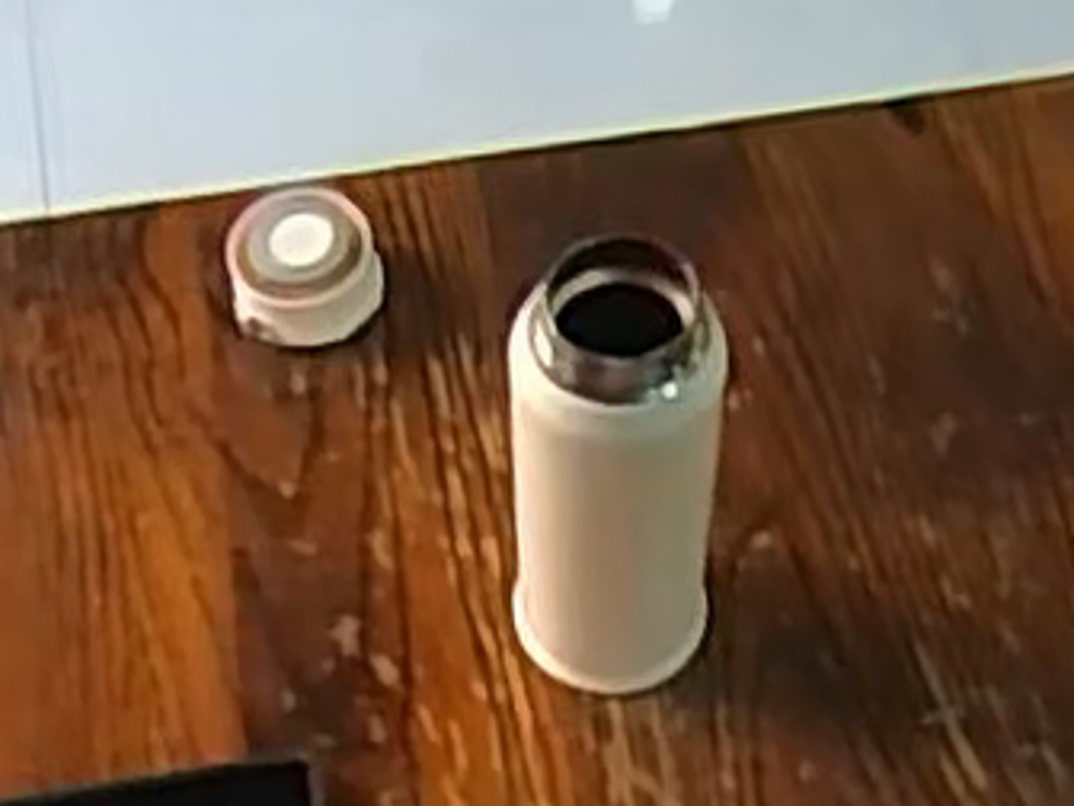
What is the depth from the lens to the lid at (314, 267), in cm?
86.5
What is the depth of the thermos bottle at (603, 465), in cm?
71.9
